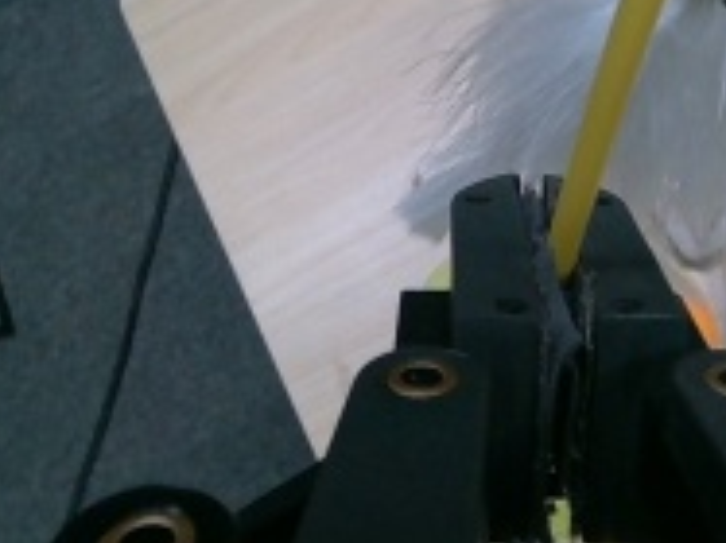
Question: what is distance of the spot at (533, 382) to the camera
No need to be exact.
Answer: about 86 mm

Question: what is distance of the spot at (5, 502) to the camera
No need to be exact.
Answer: about 1198 mm

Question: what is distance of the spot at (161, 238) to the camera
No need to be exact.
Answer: about 1216 mm

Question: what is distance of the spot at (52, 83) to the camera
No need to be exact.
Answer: about 1316 mm

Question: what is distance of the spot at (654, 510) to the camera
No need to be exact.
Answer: about 81 mm

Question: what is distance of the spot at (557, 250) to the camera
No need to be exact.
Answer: about 105 mm

